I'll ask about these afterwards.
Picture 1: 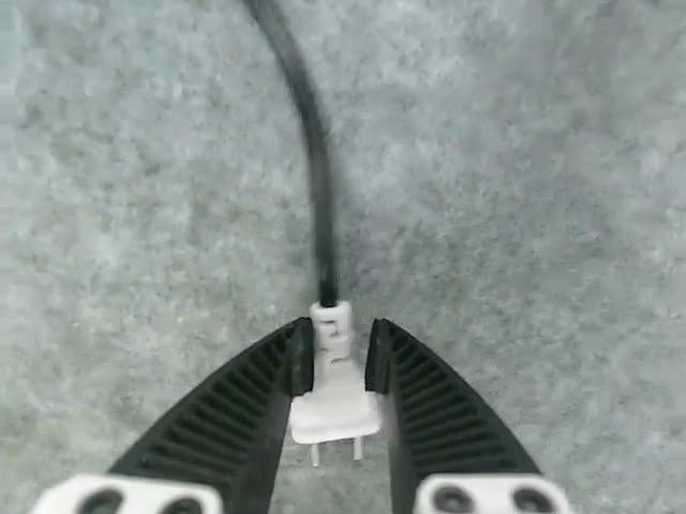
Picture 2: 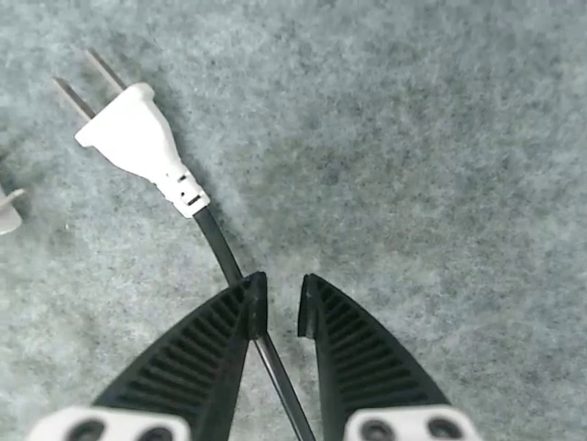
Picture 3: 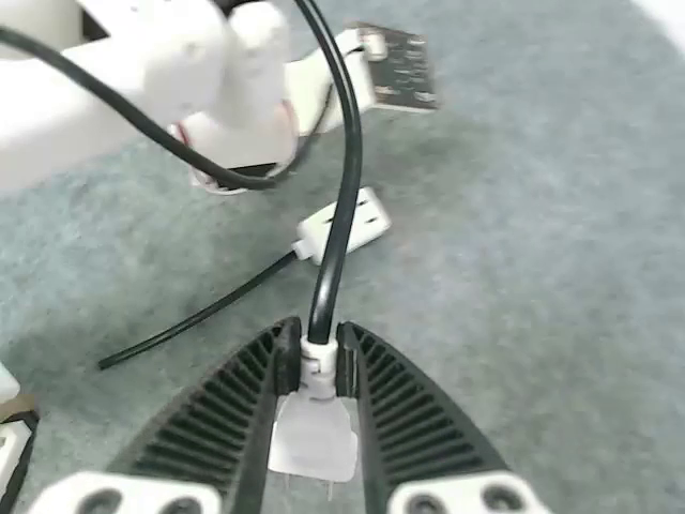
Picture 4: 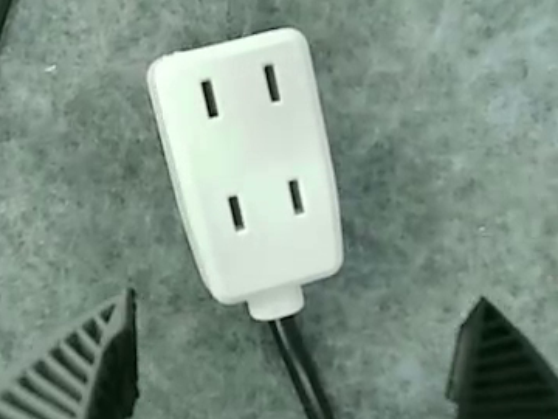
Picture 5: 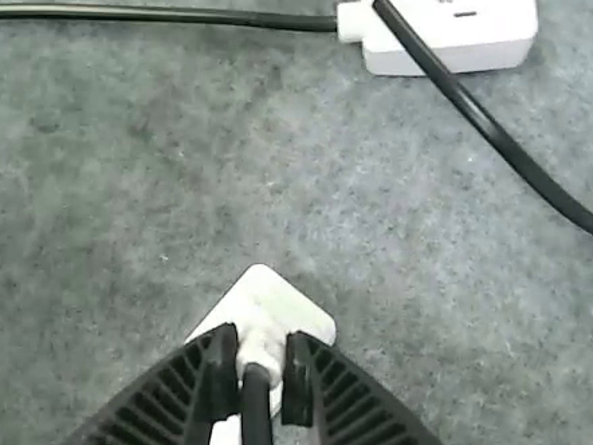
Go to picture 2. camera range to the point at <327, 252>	134 mm
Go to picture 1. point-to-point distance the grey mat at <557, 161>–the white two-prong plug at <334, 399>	92 mm
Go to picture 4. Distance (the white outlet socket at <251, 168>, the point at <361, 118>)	39 mm
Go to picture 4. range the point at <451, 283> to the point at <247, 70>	71 mm
